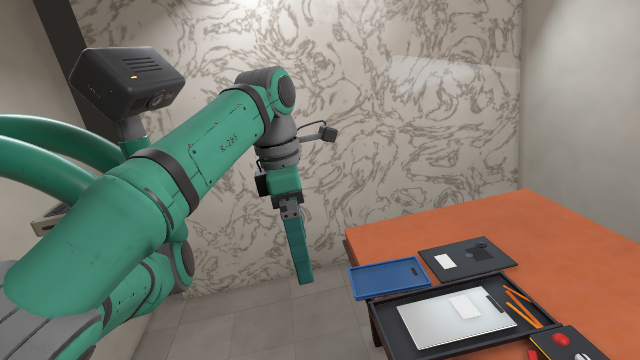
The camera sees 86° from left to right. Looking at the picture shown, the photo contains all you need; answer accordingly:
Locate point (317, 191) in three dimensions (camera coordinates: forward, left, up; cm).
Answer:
(248.4, 1.8, -8.4)

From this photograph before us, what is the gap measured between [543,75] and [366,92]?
112.9cm

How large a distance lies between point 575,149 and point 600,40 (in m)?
0.623

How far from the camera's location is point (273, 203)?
492mm

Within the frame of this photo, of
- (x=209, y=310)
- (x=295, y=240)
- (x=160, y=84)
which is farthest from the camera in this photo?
(x=209, y=310)

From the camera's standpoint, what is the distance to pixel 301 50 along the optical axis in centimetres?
215.9

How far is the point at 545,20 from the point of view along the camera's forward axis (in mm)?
2087

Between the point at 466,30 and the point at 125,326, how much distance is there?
9.575 feet

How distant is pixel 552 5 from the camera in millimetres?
2014

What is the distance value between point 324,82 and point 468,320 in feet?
5.434

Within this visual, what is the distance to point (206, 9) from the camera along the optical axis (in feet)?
6.614

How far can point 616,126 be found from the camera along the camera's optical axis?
1.782 metres

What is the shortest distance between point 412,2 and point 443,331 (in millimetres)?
1945

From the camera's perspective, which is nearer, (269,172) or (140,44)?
(269,172)

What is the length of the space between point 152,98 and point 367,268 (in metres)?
1.088

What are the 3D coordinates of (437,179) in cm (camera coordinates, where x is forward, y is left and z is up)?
(258.1, -88.7, 0.4)

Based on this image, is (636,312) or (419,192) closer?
(636,312)

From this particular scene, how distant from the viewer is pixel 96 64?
0.473 meters

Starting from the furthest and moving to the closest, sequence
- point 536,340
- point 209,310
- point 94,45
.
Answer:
point 209,310
point 94,45
point 536,340

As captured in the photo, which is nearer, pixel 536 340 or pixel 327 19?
pixel 536 340

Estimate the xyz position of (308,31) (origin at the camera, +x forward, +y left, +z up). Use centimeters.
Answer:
(212.8, 7.2, 92.4)

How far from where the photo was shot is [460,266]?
4.271 ft

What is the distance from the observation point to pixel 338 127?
2351mm
